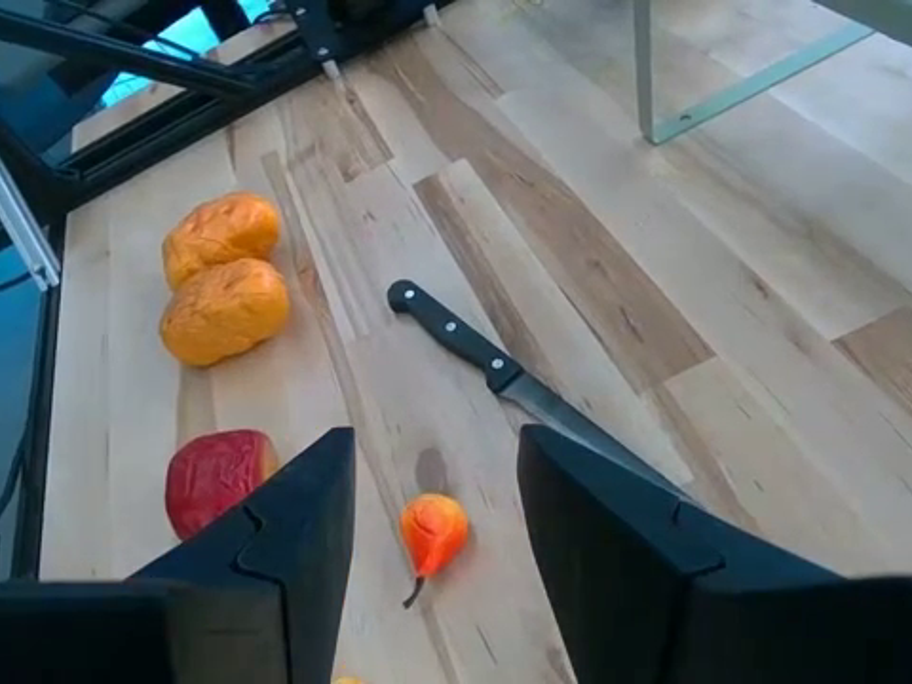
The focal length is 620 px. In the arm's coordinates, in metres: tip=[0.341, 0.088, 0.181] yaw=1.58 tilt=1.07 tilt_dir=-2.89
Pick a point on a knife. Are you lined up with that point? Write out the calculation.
Knife: at (513, 382)
Spot straight below the gripper: (606, 657)
Error right in the picture ≈ -0.020 m
Error up in the picture ≈ 0.133 m
Picture right, in the arm's axes = (cos(yaw), sin(yaw)) = (cos(1.58), sin(1.58)) = (-0.009, 1.000)
Picture up, in the arm's axes = (-sin(yaw), cos(yaw)) = (-1.000, -0.009)
Move = error right * picture right + error up * picture up = -0.020 * (-0.009, 1.000) + 0.133 * (-1.000, -0.009) = (-0.133, -0.021) m
Target = tip + move = (0.341, 0.088) + (-0.133, -0.021) = (0.208, 0.067) m
Distance to move = sqrt((-0.133)^2 + (-0.021)^2) = 0.135 m
Lined up (within 0.02 m)? 0.135 >= 0.02, so no
